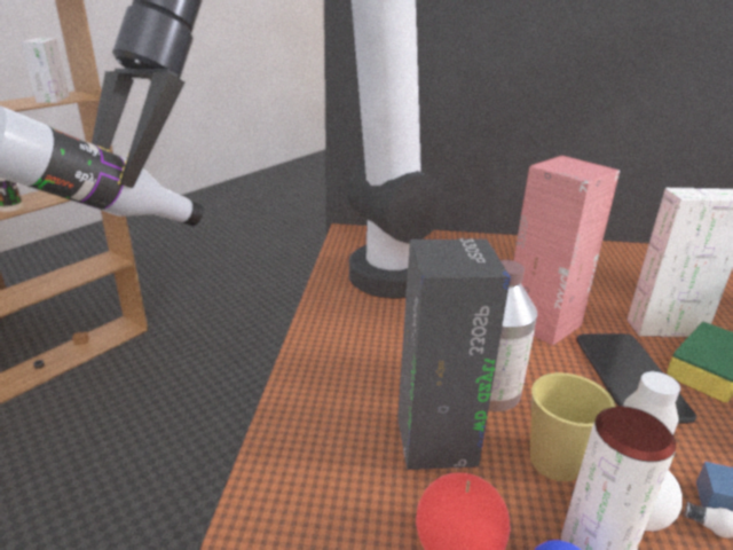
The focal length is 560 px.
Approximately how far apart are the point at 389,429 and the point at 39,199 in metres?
1.62

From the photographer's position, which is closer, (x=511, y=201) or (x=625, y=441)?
(x=625, y=441)

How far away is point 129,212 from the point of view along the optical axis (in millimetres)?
587

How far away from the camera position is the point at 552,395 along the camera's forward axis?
1.754 ft

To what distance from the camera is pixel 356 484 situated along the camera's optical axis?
1.659 feet

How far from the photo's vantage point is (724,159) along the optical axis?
907 mm

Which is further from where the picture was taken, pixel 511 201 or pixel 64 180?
pixel 511 201

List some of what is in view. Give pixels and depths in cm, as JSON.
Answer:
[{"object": "cup", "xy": [557, 434], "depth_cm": 48.4}, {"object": "bulb", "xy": [711, 518], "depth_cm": 46.2}, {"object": "bottle", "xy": [83, 172], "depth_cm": 52.8}, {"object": "box", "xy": [562, 240], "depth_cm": 64.7}]

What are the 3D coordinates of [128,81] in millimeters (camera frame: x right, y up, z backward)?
(-260, 211, -607)

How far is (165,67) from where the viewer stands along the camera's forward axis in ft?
1.86

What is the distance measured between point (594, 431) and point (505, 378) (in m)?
0.18

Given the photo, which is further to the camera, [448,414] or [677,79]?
[677,79]

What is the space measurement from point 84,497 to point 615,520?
1471mm

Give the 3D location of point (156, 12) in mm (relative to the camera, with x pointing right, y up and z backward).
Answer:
(-210, 262, -554)

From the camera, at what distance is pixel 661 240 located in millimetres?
679

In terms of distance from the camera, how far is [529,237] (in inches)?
26.81

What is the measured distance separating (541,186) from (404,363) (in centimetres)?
28.0

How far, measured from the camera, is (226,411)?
5.789ft
